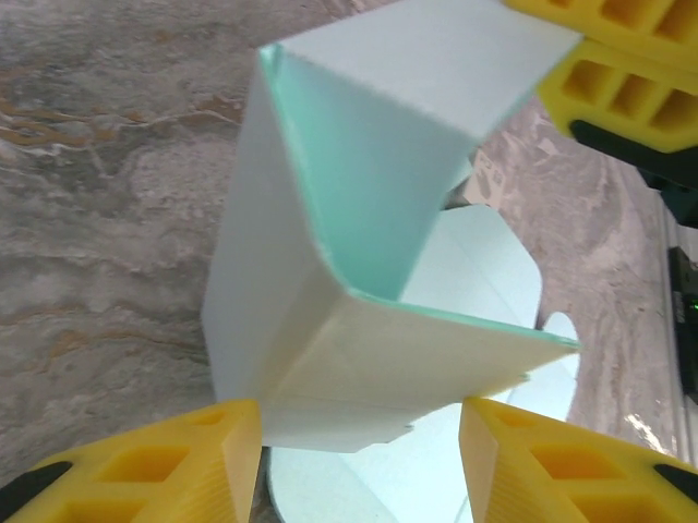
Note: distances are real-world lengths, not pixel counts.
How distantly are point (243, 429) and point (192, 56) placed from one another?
18.1 centimetres

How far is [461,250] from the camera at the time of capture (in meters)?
0.262

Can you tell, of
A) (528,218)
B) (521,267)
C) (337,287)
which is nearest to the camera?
(337,287)

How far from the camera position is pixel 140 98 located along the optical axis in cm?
17.5

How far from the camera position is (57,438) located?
0.397 feet

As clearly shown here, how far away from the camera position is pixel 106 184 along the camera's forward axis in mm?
155

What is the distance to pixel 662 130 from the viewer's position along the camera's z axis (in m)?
0.112

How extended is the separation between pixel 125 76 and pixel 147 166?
1.64 inches

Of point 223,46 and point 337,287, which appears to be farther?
point 223,46

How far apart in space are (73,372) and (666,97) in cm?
18.4

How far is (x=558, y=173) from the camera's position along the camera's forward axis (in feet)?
1.296

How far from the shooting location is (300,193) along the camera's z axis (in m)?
0.064

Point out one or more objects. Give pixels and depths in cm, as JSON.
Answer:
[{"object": "paper box", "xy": [360, 185], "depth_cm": 6.8}]

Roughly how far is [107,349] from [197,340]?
2.9 cm

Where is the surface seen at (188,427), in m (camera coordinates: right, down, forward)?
(-0.030, 0.029, 0.076)

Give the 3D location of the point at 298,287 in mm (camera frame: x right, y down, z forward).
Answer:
(-9, 4, 70)

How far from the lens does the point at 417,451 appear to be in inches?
7.58

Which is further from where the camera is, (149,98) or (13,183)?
(149,98)
